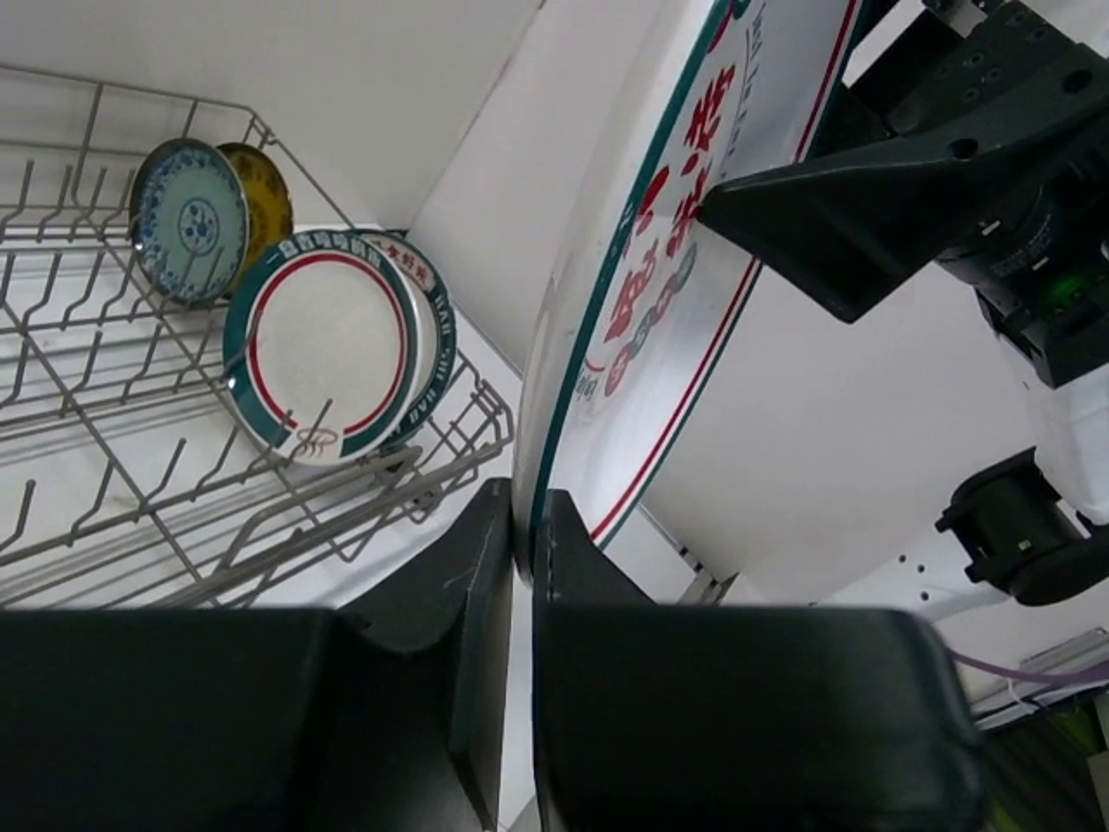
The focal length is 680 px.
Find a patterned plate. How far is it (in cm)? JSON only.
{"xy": [191, 221], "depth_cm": 63.3}
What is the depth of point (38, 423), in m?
0.508
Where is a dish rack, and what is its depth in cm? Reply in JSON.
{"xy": [144, 498], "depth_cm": 50.9}
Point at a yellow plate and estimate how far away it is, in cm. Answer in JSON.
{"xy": [264, 186], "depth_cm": 63.1}
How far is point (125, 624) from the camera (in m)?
0.033
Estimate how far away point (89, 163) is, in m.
0.627
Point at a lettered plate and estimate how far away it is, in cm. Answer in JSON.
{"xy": [321, 330], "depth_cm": 61.0}
